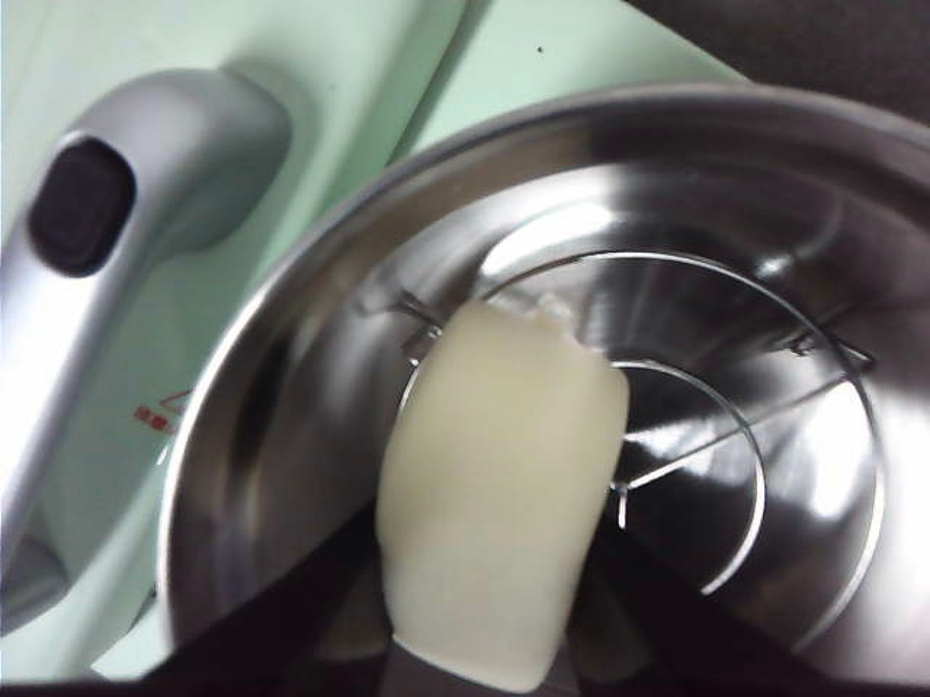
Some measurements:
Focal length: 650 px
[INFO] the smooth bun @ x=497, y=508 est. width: 32 mm
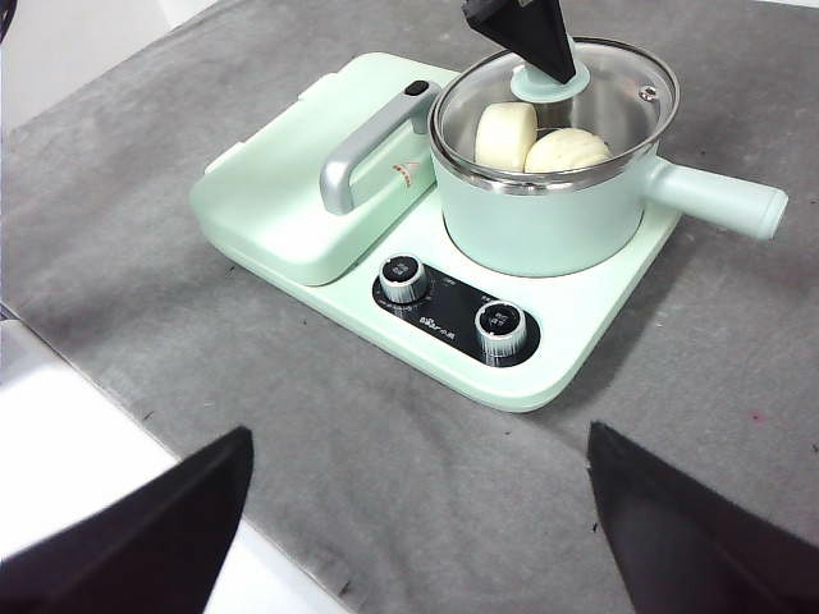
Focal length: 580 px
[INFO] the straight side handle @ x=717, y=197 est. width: 28 mm
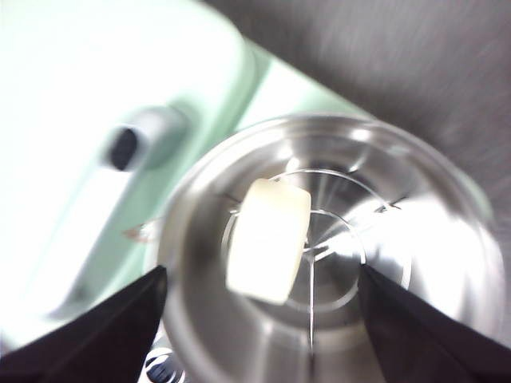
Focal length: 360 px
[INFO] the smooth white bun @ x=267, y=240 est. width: 37 mm
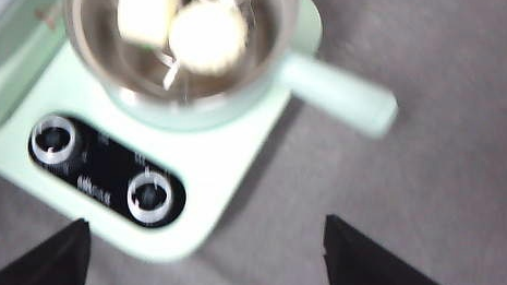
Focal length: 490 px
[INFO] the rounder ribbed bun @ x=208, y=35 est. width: 54 mm
